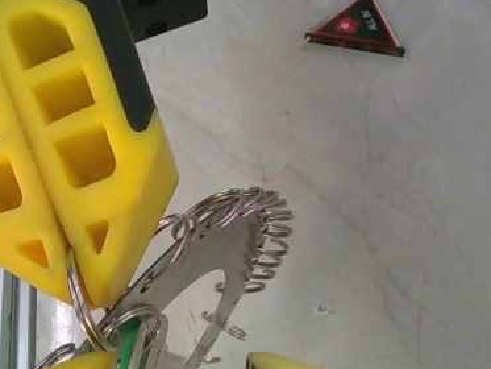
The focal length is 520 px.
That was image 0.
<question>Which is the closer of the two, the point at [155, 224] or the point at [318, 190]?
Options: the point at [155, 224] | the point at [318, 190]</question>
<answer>the point at [155, 224]</answer>
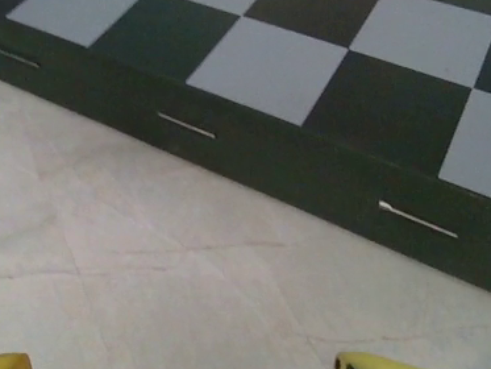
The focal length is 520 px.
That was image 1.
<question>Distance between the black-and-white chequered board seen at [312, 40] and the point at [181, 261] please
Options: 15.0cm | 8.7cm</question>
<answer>8.7cm</answer>
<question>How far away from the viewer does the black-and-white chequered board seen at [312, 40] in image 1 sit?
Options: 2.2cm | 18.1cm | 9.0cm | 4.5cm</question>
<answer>18.1cm</answer>
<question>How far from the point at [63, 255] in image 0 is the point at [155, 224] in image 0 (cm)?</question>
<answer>2.0cm</answer>
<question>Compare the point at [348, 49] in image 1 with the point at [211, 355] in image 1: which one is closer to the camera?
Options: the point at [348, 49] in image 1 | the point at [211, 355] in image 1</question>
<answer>the point at [211, 355] in image 1</answer>
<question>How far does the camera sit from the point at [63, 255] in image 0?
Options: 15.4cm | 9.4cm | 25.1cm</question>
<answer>9.4cm</answer>
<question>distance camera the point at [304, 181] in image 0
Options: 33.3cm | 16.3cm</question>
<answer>33.3cm</answer>
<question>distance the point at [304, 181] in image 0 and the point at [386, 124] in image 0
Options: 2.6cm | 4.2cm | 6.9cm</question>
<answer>6.9cm</answer>
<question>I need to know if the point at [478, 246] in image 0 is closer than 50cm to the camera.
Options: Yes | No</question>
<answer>Yes</answer>
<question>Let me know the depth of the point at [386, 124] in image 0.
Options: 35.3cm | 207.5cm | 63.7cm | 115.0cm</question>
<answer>35.3cm</answer>
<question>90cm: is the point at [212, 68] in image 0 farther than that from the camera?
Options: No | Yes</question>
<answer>No</answer>
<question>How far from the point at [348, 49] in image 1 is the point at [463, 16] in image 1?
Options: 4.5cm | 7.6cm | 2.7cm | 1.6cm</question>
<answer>4.5cm</answer>
